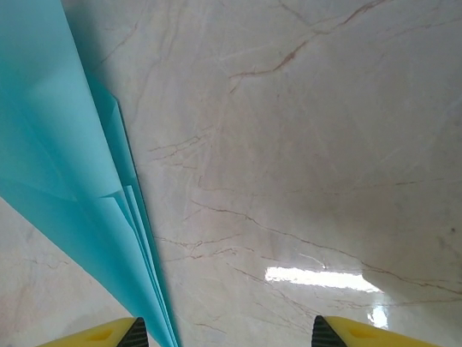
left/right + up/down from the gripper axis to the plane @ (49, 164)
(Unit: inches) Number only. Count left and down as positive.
[+4, -1]
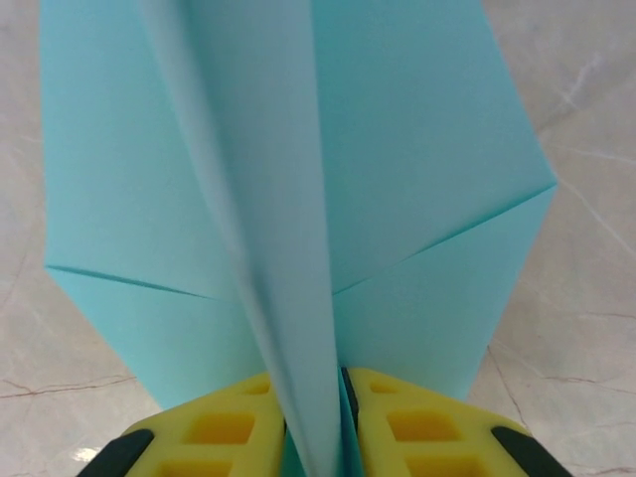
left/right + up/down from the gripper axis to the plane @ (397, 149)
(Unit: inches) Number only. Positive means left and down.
[-1, -2]
